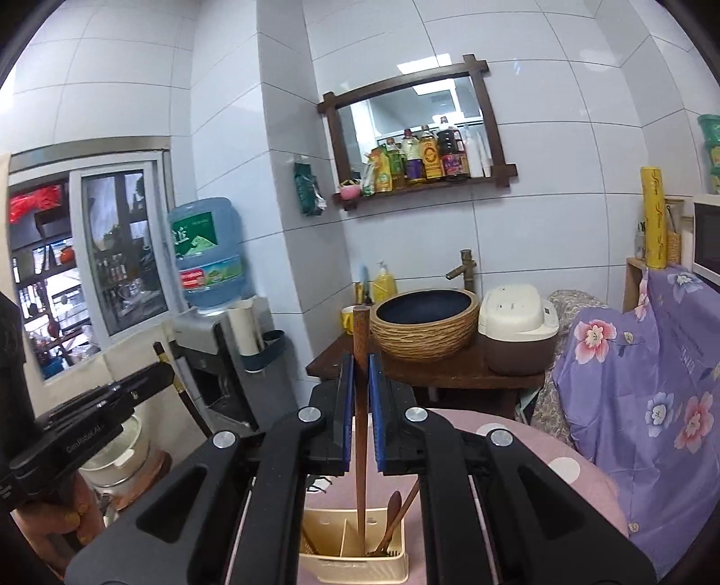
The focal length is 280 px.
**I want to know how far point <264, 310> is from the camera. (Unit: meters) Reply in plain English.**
The range from the camera to point <264, 310> is 1.029 meters.

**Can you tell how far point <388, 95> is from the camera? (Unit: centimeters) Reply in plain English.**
The z-distance from the camera to point <388, 95> is 98.0 centimeters.

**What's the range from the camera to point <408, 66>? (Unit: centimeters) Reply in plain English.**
Point <408, 66> appears at a camera distance of 89.2 centimeters.

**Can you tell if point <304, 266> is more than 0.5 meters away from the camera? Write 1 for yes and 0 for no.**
1

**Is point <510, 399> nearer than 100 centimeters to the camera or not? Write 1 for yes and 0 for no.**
1

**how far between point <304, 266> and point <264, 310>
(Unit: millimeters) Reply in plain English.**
A string stretched from point <304, 266> to point <264, 310> would measure 235 millimeters.

